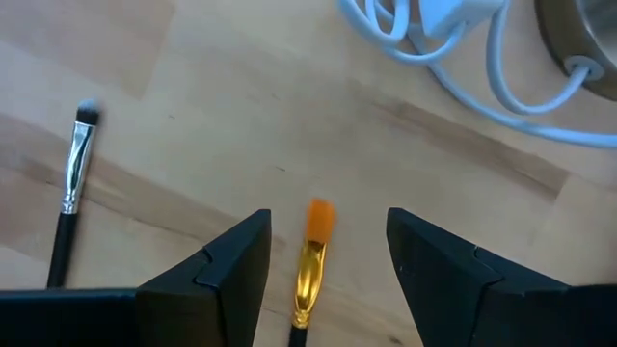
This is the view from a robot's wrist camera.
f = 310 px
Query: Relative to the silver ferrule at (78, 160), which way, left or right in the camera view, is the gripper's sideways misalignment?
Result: Right.
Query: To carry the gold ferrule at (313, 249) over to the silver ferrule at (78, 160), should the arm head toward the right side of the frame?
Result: No.
